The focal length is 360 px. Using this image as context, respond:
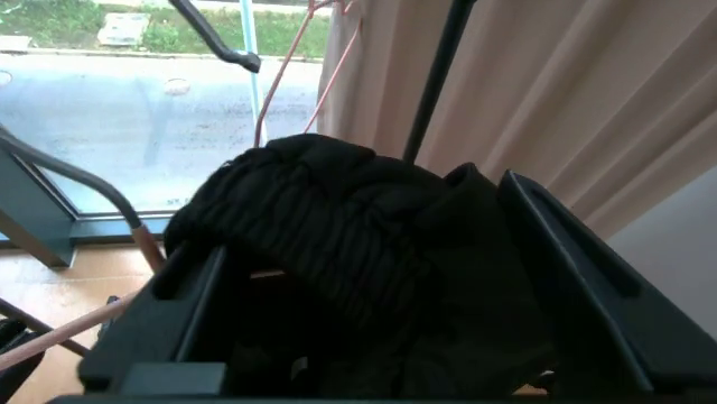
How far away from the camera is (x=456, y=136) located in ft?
2.892

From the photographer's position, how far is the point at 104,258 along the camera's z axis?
1.301 metres

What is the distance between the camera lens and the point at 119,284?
125.1 cm

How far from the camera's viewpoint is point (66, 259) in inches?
50.35

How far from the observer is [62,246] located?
1264 mm

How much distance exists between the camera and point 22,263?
49.21 inches

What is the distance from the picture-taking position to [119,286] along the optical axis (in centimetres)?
124.5

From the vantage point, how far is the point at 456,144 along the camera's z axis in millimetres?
904

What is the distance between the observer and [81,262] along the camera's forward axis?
50.42 inches
